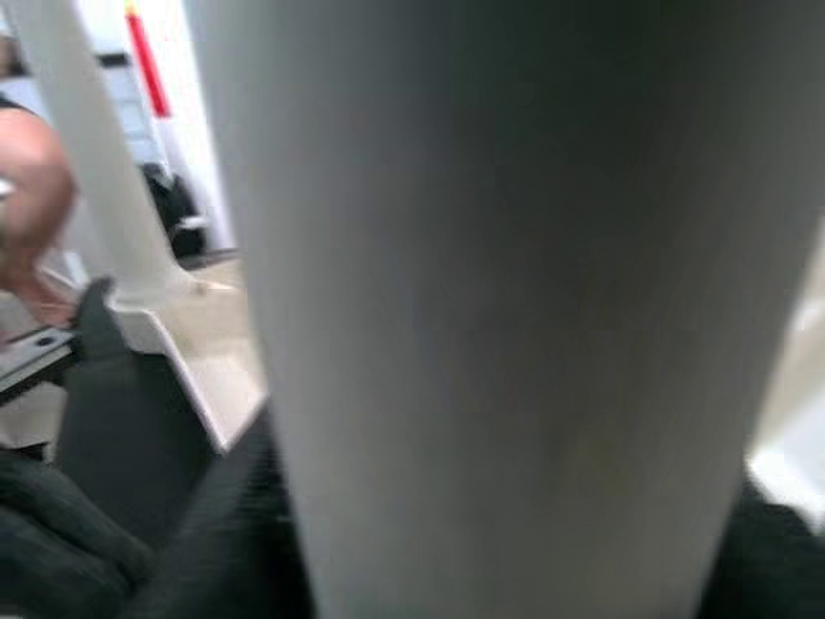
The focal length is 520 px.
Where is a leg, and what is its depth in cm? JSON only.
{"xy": [517, 311], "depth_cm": 4.7}
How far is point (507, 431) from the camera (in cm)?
5.3
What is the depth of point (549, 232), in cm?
4.4
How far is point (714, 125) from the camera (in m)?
0.04
